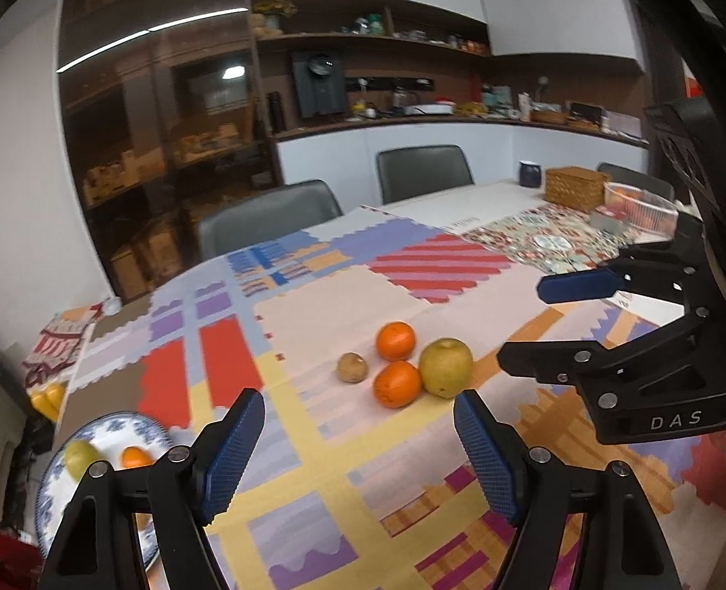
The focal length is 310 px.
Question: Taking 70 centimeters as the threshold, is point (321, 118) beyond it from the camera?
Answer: yes

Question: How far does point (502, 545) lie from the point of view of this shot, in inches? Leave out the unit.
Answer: 5.2

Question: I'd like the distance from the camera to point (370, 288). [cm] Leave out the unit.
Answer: 43.0

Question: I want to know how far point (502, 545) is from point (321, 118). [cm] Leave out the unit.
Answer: 173.4

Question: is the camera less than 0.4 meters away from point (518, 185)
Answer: no

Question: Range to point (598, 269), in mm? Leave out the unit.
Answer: 137

